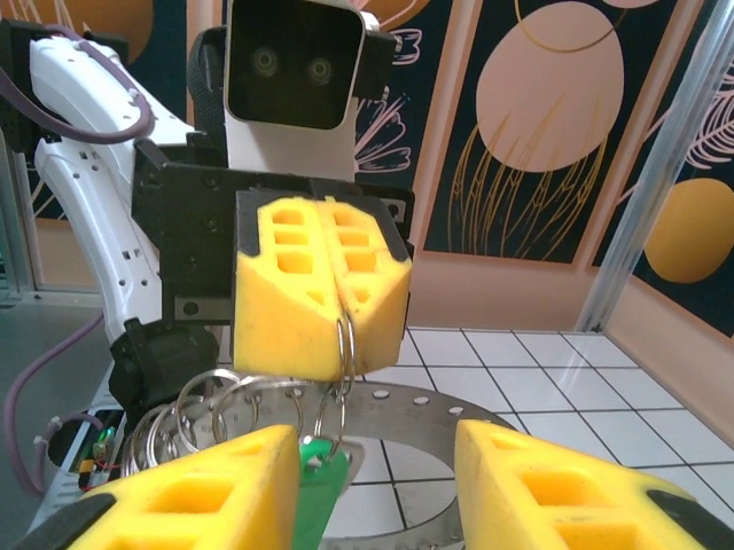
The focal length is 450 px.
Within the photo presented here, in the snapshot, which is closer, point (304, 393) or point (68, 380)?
point (304, 393)

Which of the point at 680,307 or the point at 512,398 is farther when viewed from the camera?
the point at 680,307

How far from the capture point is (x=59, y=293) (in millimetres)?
680

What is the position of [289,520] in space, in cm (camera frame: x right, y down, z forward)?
(-1.4, 4.5, 8.4)

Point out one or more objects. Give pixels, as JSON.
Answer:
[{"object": "key", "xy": [318, 482]}]

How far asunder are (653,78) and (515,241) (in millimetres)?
336

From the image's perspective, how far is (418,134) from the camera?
2.309 ft

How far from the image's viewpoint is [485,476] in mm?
71

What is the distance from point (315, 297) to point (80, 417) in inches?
19.42

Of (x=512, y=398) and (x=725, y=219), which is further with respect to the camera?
(x=725, y=219)

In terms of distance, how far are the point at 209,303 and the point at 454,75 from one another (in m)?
0.614

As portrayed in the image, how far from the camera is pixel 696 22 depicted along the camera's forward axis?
699 mm

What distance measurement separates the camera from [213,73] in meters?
0.218

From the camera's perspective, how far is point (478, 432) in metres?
0.082

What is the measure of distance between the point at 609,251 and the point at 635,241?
0.158 feet

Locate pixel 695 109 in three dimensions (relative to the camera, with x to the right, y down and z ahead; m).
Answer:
(0.542, -0.281, 0.738)

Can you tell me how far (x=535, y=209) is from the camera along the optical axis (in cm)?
80.3

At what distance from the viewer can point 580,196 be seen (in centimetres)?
80.7
